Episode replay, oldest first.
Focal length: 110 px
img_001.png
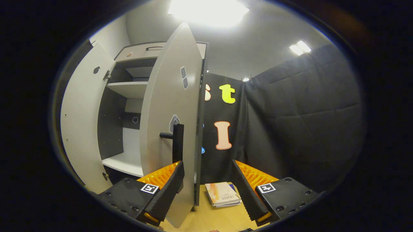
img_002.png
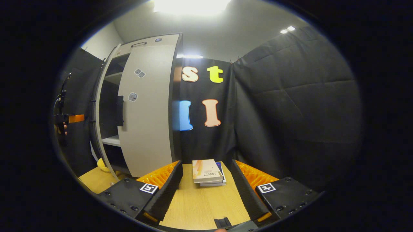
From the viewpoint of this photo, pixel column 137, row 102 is 0.369 meters away.
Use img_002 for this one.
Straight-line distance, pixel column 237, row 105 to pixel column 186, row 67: 0.749 meters.
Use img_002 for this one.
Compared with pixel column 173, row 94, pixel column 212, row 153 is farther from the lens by 0.563 meters.
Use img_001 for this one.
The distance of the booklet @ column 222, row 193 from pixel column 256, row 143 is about 0.641 meters.
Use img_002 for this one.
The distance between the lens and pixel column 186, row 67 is 1.000 meters.
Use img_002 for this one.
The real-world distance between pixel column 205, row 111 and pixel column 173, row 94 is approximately 0.577 meters.
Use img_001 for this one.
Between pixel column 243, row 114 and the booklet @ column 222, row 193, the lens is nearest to the booklet @ column 222, row 193.
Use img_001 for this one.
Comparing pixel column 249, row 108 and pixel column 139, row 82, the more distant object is pixel column 249, row 108.
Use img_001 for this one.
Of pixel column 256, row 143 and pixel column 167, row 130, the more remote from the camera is pixel column 256, row 143.
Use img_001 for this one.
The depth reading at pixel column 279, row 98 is 0.744 meters.
